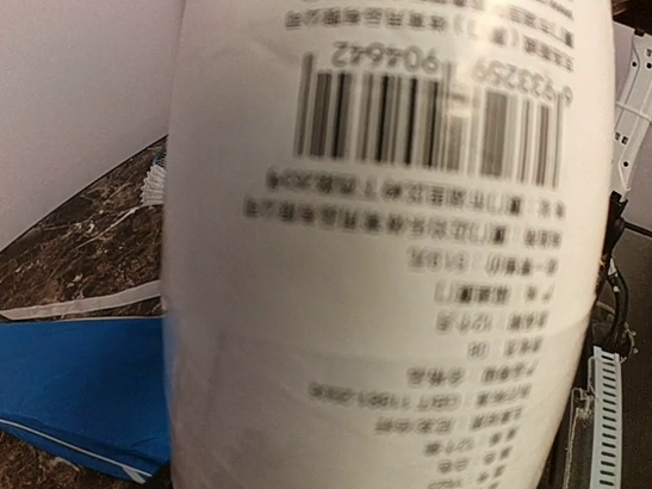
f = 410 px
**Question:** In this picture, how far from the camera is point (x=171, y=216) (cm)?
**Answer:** about 6.1 centimeters

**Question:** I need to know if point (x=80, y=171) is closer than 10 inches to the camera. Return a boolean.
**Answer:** false

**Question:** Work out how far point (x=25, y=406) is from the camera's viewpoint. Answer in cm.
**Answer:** about 27.8 centimeters

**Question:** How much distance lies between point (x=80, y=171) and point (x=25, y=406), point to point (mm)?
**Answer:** about 478 millimeters

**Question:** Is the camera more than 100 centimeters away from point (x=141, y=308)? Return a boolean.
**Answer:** false

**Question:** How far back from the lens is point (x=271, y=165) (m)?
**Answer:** about 0.050 meters

